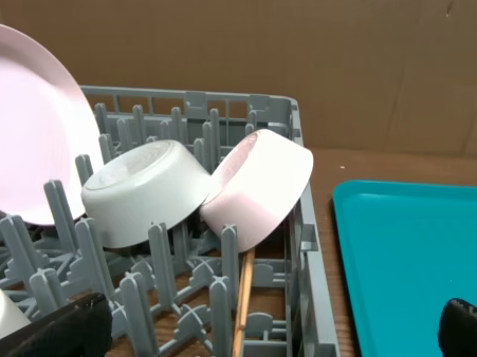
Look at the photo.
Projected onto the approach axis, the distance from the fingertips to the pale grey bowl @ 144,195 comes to 166mm.
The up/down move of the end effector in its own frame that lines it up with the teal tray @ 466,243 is 154mm down.
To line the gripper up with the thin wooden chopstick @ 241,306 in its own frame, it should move 26mm left and 120mm down.
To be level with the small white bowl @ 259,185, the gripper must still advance 169mm.
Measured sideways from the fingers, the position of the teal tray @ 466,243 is 217mm right.
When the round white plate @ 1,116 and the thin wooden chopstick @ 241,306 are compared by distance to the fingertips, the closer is the thin wooden chopstick.
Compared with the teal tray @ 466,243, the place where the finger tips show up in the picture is lower.
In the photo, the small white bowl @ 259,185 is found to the left of the gripper.
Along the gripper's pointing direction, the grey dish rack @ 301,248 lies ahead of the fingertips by 120mm.
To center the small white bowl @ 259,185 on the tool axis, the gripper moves 13mm left and 41mm down.
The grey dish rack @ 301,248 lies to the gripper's right.
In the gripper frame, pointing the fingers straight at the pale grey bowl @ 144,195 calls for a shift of 102mm left and 48mm down.
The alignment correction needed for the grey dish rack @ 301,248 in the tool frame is 17mm right and 65mm down.
